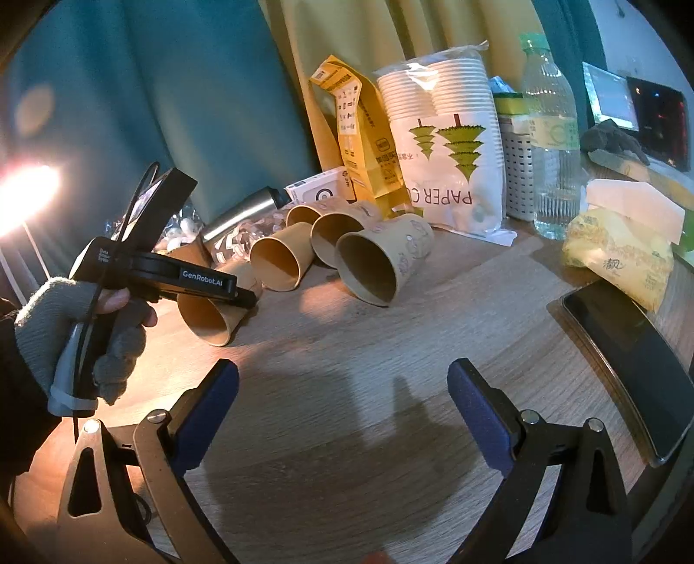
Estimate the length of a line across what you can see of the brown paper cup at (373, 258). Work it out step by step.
Real size ≈ 9.5 cm
Endpoints: (350, 290), (408, 214)
Size in the image = √((408 - 350)² + (290 - 214)²) = 96 px
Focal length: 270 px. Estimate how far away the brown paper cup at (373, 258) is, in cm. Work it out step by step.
Depth = focal length · real size / size in the image = 270 · 9.5 / 96 = 26.7 cm
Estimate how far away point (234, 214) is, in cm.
43.5
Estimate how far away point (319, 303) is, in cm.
27.8
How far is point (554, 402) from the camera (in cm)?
11.8
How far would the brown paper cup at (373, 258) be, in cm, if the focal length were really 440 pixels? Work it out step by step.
Depth = focal length · real size / size in the image = 440 · 9.5 / 96 = 43.5 cm
